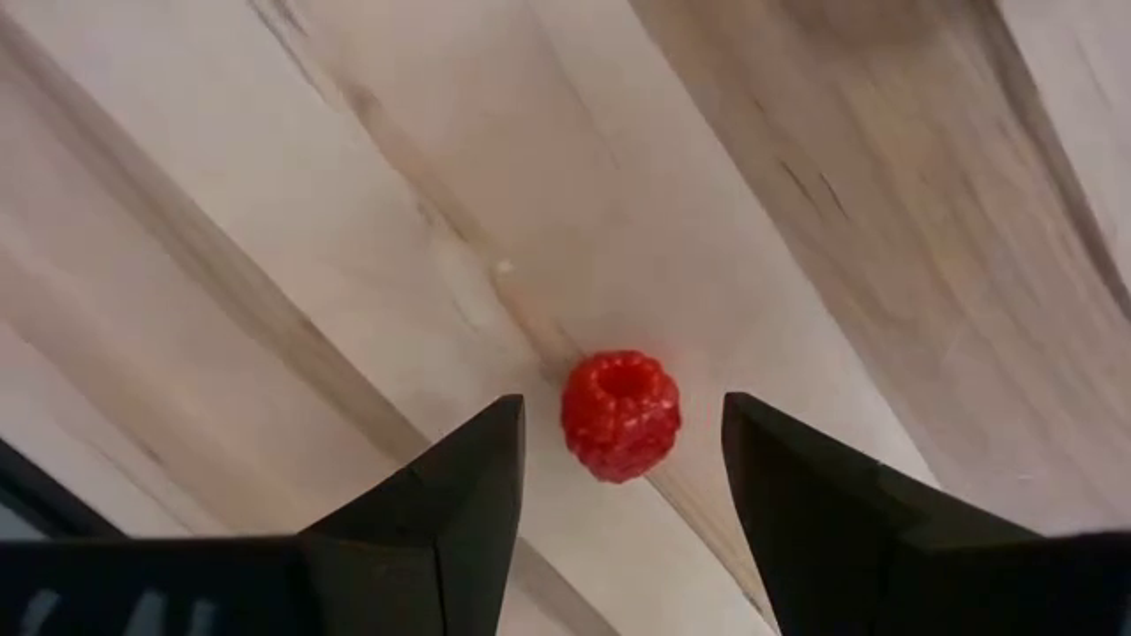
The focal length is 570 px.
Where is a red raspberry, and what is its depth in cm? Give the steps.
Location: (621, 412)
Opposite edges: (621, 350), (621, 483)
Size in pixels = 483 - 350 = 133 px
True size ≈ 2.6 cm
Depth = focal length × true size / size in pixels = 570 × 2.6 / 133 = 11.1 cm
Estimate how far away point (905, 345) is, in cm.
11.5
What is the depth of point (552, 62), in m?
0.097
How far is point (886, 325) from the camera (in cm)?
11.4
